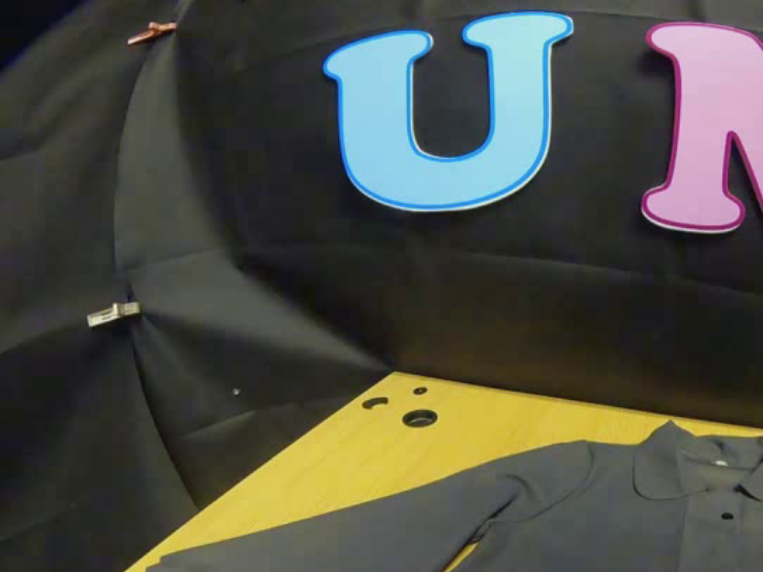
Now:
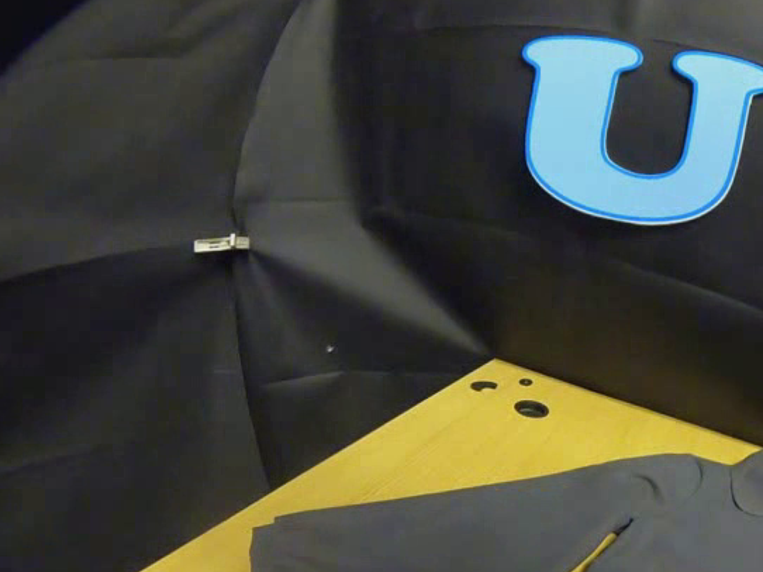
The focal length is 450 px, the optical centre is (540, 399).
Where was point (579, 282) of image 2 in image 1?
[433, 281]
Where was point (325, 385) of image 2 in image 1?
[241, 426]
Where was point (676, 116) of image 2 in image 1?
[477, 88]
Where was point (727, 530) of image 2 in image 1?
[616, 522]
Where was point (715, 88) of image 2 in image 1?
[510, 48]
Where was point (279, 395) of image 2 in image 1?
[199, 443]
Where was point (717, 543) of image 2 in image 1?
[601, 539]
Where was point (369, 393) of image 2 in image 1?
[281, 427]
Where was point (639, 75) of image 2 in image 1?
[433, 57]
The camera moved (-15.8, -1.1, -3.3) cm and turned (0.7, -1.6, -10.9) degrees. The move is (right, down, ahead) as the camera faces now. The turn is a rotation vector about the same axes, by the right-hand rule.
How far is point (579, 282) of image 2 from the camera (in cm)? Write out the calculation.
Match in image 1: (433, 281)
Lens distortion: too large to triangulate
Depth by eye ≈ 66.2 cm
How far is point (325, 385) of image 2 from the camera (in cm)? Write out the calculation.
Match in image 1: (241, 426)
Lens distortion: too large to triangulate
Depth by eye ≈ 77.0 cm
